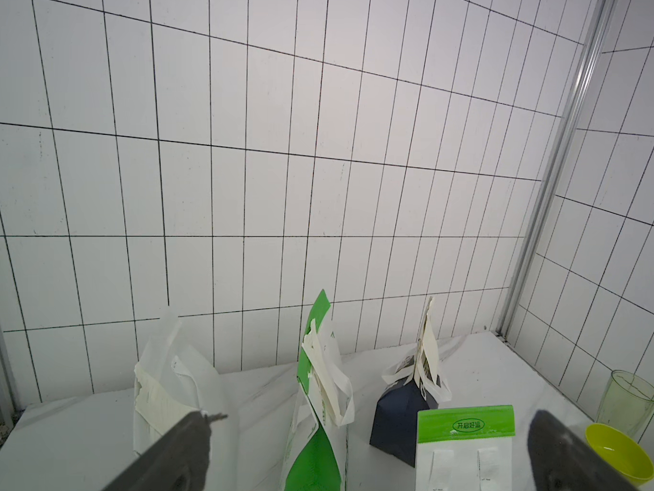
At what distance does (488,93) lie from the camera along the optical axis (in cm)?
70.6

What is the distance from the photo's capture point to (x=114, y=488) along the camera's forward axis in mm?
72

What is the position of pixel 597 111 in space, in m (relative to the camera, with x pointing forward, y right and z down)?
(0.723, 0.666, -0.310)

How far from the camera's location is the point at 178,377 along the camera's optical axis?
47.6 centimetres

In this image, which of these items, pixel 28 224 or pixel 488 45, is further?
pixel 488 45

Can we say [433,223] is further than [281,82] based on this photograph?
Yes

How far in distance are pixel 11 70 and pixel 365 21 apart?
0.539 metres

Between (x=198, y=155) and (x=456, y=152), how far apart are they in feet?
1.834

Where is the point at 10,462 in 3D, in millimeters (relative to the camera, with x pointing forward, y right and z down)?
(535, -465, 301)

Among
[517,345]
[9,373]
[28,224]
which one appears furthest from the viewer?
[517,345]

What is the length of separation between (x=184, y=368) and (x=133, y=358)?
273 millimetres

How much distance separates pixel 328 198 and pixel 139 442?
0.490 metres

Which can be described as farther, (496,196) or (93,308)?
(496,196)

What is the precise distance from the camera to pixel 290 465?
44.3 centimetres

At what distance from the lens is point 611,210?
2.290ft

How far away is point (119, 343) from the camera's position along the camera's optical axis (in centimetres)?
68.2

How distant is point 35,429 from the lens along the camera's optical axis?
1.920 ft

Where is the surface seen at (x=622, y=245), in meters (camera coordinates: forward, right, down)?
(0.677, 0.687, 0.000)

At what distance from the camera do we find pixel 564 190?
806 millimetres

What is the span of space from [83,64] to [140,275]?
328mm

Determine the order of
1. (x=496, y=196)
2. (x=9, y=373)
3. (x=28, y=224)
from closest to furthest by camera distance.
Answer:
(x=28, y=224)
(x=9, y=373)
(x=496, y=196)

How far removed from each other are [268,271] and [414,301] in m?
0.408

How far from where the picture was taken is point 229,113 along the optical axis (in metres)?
0.585
